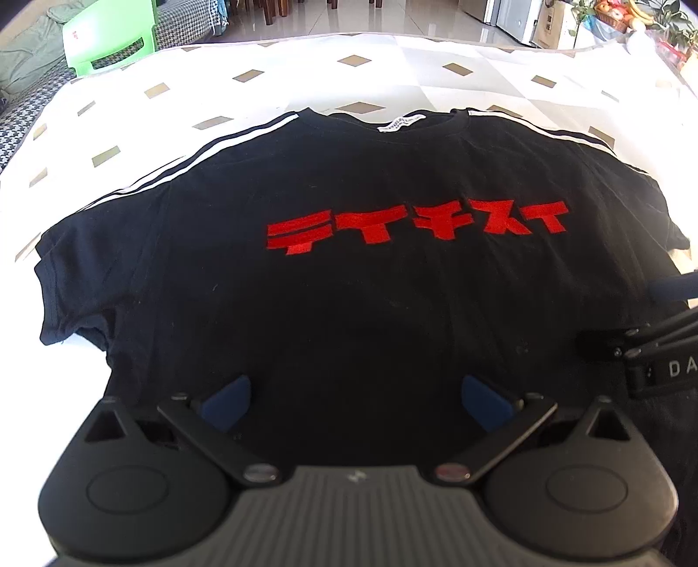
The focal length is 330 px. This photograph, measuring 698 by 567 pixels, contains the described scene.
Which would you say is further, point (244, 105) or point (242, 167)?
point (244, 105)

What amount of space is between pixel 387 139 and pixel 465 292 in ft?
0.470

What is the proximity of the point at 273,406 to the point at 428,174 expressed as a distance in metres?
0.182

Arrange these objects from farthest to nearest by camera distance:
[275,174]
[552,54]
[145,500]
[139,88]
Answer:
[552,54], [139,88], [275,174], [145,500]

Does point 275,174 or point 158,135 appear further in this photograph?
point 158,135

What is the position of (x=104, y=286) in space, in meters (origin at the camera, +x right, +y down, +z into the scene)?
(-0.170, -0.010, 0.173)

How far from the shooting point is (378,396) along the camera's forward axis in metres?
0.142

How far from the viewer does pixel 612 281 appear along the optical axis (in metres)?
0.174

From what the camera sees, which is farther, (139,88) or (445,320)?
(139,88)

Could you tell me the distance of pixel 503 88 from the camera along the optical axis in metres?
0.389

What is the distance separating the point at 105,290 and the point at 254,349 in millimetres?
123

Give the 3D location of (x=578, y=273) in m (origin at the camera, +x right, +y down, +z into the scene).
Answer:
(0.146, -0.018, 0.176)

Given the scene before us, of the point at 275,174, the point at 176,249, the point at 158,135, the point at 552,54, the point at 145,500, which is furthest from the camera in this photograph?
the point at 552,54

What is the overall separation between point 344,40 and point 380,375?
631 millimetres

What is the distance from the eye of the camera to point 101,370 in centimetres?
15.9

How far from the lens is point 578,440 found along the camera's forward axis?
61mm

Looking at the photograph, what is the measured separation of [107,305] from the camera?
16.5cm

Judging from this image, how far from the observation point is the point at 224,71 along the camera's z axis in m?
0.442

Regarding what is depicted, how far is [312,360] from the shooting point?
0.151 m

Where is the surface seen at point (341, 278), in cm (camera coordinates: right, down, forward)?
(-0.8, -1.2, 17.4)

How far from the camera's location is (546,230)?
0.194 meters

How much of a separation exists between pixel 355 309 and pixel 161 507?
130 millimetres

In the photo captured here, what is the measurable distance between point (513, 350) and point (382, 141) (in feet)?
0.595
